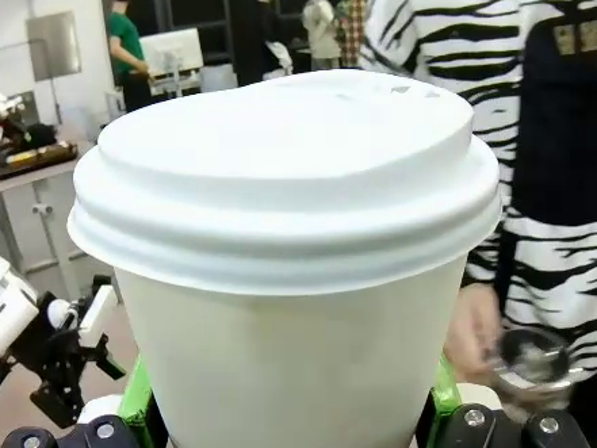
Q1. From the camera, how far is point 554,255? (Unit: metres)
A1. 0.498 metres.

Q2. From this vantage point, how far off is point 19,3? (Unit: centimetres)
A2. 488.7 centimetres.

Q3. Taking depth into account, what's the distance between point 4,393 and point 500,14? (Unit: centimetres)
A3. 91.2 centimetres.

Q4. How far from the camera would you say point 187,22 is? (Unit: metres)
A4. 6.067 metres.

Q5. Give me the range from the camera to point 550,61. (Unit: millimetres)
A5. 428 millimetres.

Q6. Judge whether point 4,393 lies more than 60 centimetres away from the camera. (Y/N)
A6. Y.

